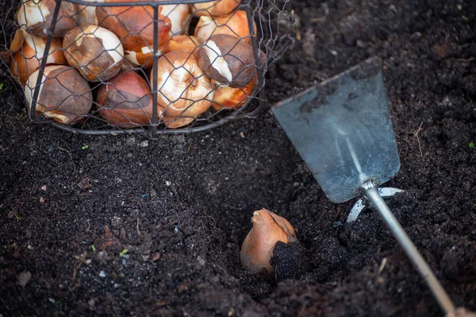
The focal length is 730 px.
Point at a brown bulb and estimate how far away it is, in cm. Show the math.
Location: (264, 241)
Endpoints: (247, 270), (278, 215)
Size in pixels = √((278 − 247)² + (270 − 215)²) = 63 px
Real size ≈ 4.2 cm
Distance from the camera = focal length × real size ÷ size in pixels = 730 × 4.2 ÷ 63 = 48.7 cm
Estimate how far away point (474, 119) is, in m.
0.548
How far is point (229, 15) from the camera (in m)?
0.519
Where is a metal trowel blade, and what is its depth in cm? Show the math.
Location: (343, 131)
Endpoints: (337, 75), (353, 196)
Size in pixels = √((353 − 337)² + (196 − 75)²) = 122 px
Real size ≈ 8.4 cm
Distance from the camera = focal length × real size ÷ size in pixels = 730 × 8.4 ÷ 122 = 50.3 cm
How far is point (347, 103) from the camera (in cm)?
50.4
